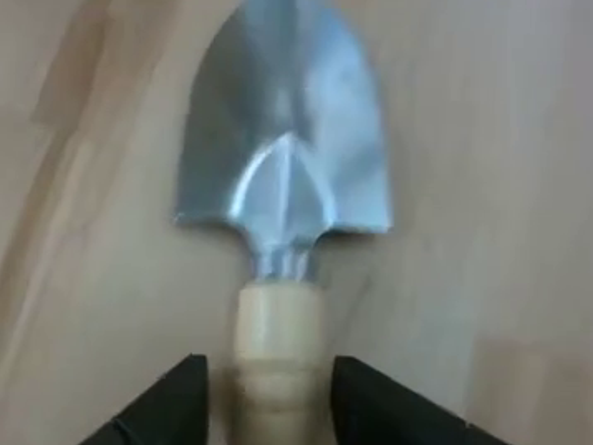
How far is the silver trowel blade @ x=282, y=166 in front of your fingers, counting only the gripper's forward direction (m)? Just the number.
0.015

Looking at this wrist-camera photo, should the end effector go up or down to be pointed right at the silver trowel blade @ x=282, y=166?
up

The wooden handle @ x=279, y=409: how do the jaws need to move on all three axes to get there (m)?
0.000 to the right / 0.000 down / 0.011 back

